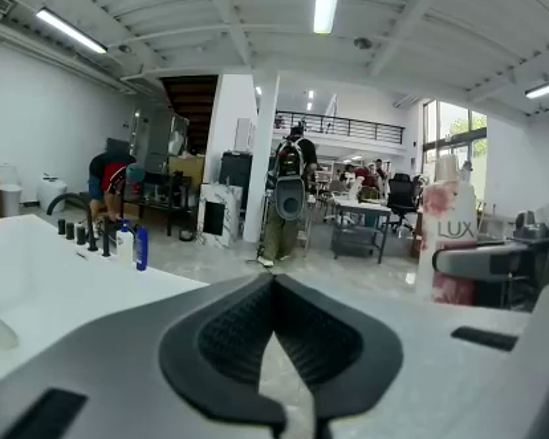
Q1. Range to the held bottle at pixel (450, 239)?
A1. 0.172 metres.

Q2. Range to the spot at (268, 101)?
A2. 2.659 metres.

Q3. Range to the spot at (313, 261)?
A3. 2.648 metres.

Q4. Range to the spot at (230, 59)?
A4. 2.486 metres.

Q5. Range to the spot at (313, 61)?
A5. 2.450 metres.

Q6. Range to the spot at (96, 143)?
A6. 3.265 metres.

